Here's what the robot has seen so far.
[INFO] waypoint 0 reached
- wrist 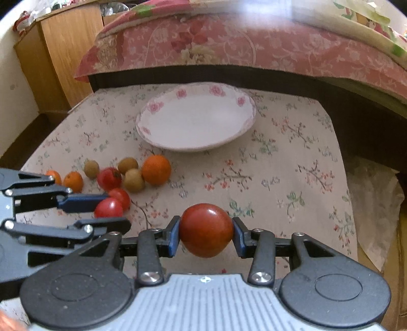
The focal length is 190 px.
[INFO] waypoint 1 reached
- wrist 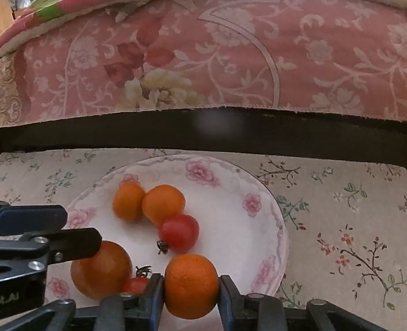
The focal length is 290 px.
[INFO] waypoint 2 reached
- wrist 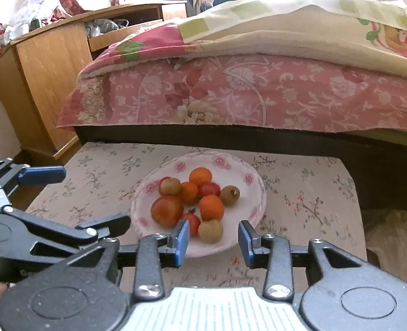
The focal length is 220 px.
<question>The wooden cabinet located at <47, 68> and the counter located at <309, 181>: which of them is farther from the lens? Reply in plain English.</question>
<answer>the wooden cabinet</answer>
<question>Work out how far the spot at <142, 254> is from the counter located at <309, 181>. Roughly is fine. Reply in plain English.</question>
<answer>I get 27 centimetres.</answer>
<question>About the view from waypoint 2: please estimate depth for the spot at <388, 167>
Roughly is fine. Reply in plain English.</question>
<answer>27 centimetres or so.</answer>
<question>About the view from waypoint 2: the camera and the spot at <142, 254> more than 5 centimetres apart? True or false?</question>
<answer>true</answer>
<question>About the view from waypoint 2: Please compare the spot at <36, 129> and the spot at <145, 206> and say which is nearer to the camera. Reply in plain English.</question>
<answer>I'd say the spot at <145, 206>.</answer>
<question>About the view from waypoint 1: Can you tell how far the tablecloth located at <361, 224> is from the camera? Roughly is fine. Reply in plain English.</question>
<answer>I'd say 19 centimetres.</answer>
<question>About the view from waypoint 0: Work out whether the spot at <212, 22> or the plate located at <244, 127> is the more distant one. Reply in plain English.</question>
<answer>It would be the spot at <212, 22>.</answer>
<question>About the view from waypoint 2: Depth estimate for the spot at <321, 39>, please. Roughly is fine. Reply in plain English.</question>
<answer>The depth is 24 centimetres.</answer>
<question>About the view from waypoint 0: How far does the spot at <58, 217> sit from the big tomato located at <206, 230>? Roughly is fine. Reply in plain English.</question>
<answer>It's about 20 centimetres.</answer>
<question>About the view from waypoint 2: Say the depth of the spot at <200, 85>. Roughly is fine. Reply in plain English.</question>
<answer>Depth: 32 centimetres.</answer>
